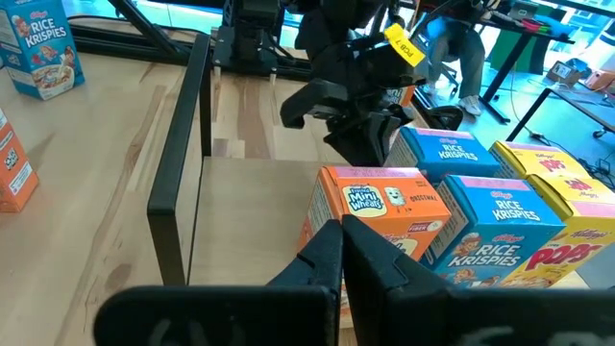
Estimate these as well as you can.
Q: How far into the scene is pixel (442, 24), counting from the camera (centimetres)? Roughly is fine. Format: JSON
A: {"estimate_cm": 288}
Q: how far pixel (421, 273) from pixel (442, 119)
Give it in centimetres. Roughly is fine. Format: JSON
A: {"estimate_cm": 63}
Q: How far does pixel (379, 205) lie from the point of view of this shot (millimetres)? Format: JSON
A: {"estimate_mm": 177}
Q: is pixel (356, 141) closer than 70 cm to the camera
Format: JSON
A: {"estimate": true}
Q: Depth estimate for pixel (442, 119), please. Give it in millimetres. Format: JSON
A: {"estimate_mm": 629}
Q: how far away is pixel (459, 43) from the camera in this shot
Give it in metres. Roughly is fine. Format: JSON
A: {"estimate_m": 2.96}
